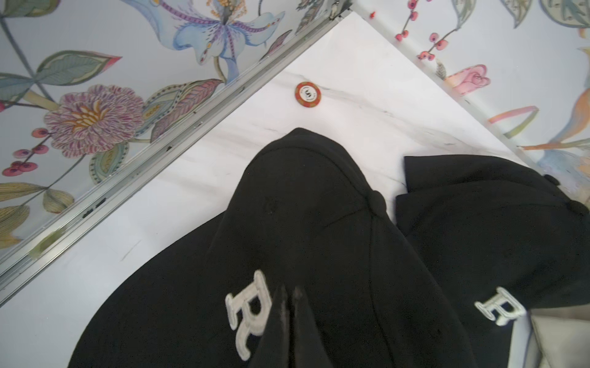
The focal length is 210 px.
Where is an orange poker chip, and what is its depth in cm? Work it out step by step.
Position in the image: (308, 95)
Edge pixels: (308, 82), (308, 107)
Size in the image = 107 - 82 = 25 px
Real size ~ 3.8 cm
Depth = focal length * real size / size in the image = 210 * 3.8 / 25 = 31.9 cm
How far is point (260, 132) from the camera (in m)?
0.28
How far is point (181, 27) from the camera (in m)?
0.22
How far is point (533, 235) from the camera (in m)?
0.20
